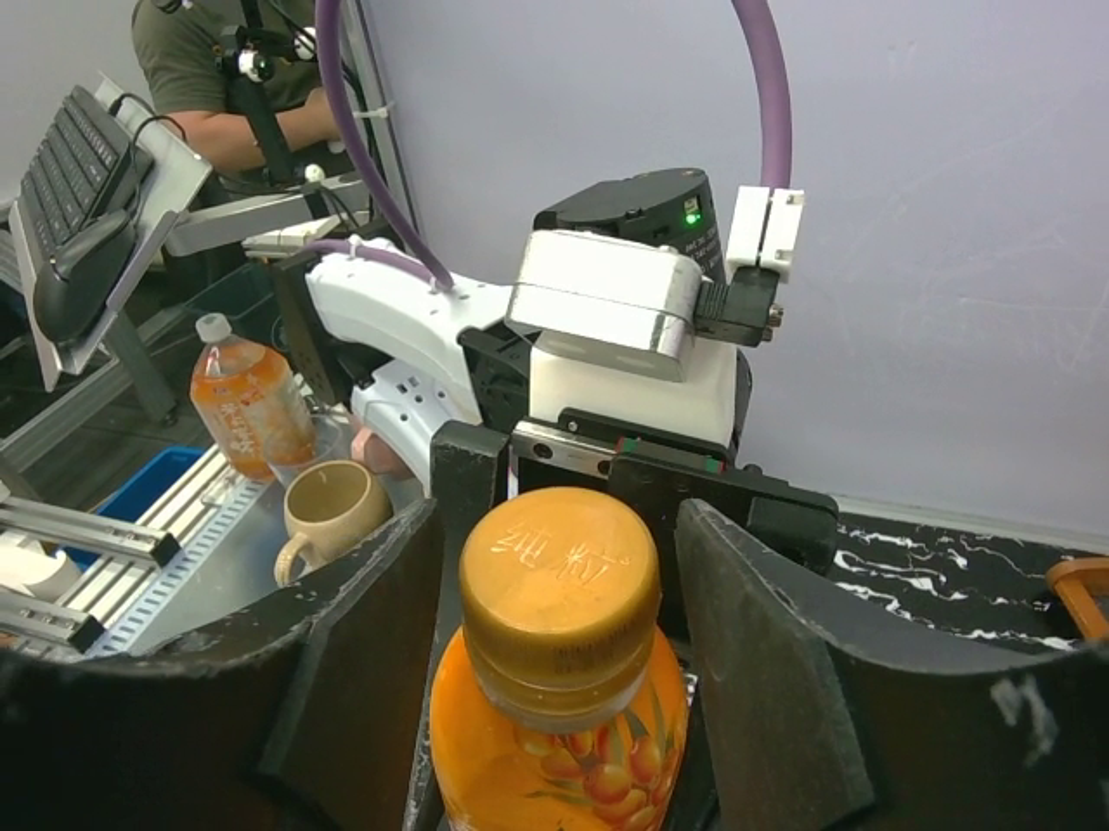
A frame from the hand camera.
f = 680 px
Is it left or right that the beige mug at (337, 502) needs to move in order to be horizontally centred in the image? right
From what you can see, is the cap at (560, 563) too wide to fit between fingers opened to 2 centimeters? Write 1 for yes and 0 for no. 1
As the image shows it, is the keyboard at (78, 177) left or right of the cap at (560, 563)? left
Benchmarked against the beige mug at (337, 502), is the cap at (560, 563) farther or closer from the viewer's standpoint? closer
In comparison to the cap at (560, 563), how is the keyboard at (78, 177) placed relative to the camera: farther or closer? farther
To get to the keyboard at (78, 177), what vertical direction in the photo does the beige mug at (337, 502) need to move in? up
